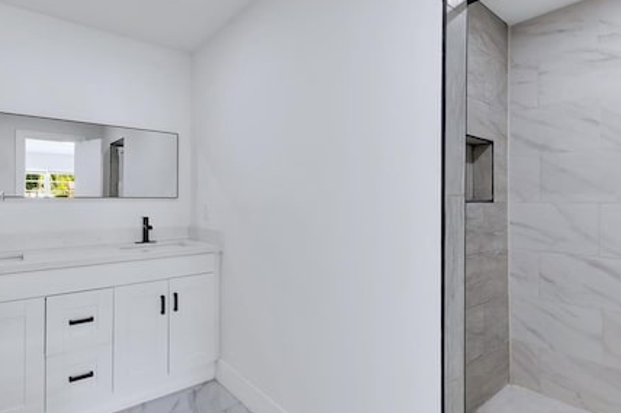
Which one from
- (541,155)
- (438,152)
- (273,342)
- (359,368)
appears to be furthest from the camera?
(541,155)

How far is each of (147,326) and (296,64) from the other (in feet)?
6.04

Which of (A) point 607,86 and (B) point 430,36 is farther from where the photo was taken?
(A) point 607,86

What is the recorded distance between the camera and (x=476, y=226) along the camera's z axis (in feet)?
7.75

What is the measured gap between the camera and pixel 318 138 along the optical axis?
1835mm

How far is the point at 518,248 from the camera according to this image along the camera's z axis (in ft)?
8.81

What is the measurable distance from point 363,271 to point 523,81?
195 cm

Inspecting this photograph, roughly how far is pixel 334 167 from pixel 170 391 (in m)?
1.87

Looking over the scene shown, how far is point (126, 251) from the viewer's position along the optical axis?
7.78 feet

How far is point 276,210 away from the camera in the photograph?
6.89ft

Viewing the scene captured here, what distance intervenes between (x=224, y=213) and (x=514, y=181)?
2.04m

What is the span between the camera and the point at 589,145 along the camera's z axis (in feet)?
7.89

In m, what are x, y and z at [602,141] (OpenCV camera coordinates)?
(1.74, -0.40, 2.36)

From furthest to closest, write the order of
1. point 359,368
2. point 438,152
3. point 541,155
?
point 541,155 > point 359,368 > point 438,152

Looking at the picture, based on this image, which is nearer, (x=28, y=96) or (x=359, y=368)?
(x=359, y=368)

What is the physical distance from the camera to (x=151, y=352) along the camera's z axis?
7.63 ft

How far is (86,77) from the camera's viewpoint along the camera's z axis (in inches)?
99.3

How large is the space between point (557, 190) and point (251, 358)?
2.23 metres

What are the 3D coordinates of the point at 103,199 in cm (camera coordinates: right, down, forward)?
(-153, -5, 262)

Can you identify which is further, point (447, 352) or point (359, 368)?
point (359, 368)

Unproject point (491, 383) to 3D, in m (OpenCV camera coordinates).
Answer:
(1.15, 1.14, 2.53)

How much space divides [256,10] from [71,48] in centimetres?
135

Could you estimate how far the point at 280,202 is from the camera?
2.07 meters
